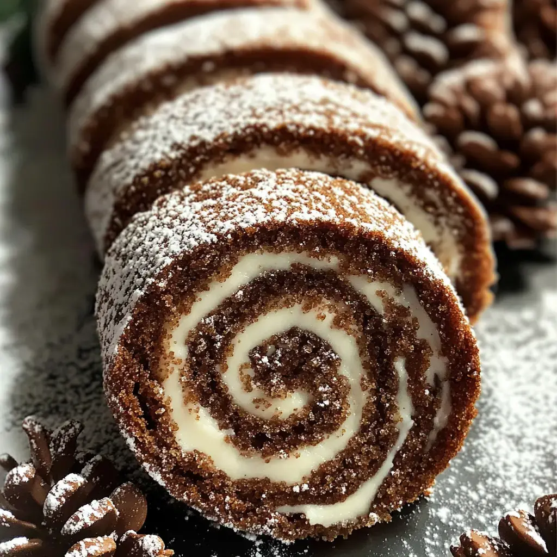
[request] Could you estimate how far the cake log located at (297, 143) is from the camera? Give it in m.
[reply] 0.246 meters.
